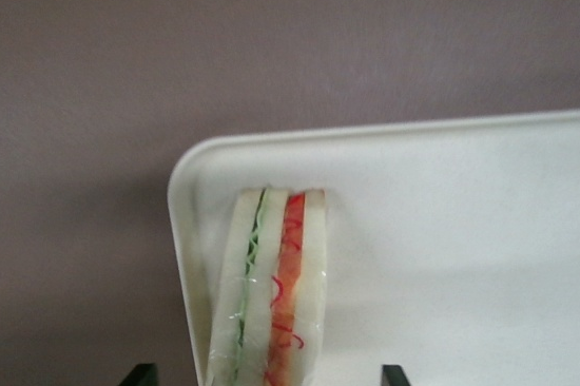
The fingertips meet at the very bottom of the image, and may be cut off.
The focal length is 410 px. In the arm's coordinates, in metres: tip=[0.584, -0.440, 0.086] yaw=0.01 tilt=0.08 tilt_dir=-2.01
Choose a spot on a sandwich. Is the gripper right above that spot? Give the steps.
Sandwich: at (269, 332)
Going straight down, the gripper lands at: (275, 361)
Gap right in the image ≈ -0.003 m
Gap up in the image ≈ 0.008 m
Image right, in the arm's axes = (cos(yaw), sin(yaw)) = (cos(0.01), sin(0.01)) = (1.000, 0.010)
Image up, in the arm's axes = (-sin(yaw), cos(yaw)) = (-0.010, 1.000)
Move = gap right × image right + gap up × image up = -0.003 × (1.000, 0.010) + 0.008 × (-0.010, 1.000) = (-0.003, 0.008) m
New position = tip + move = (0.584, -0.440) + (-0.003, 0.008) = (0.581, -0.432) m
Length of the move = √((-0.003)² + 0.008²) = 0.009 m
Lined up (within 0.02 m)? 0.009 < 0.02, so yes
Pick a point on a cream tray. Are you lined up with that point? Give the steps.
Cream tray: at (469, 227)
Going straight down, the gripper lands at: (275, 361)
Gap right in the image ≈ 0.106 m
Gap up in the image ≈ 0.041 m
Image right, in the arm's axes = (cos(yaw), sin(yaw)) = (cos(0.01), sin(0.01)) = (1.000, 0.010)
Image up, in the arm's axes = (-sin(yaw), cos(yaw)) = (-0.010, 1.000)
Move = gap right × image right + gap up × image up = 0.106 × (1.000, 0.010) + 0.041 × (-0.010, 1.000) = (0.106, 0.042) m
New position = tip + move = (0.584, -0.440) + (0.106, 0.042) = (0.690, -0.398) m
Length of the move = √(0.106² + 0.042²) = 0.114 m
Lined up (within 0.02 m)? 0.114 ≥ 0.02, so no
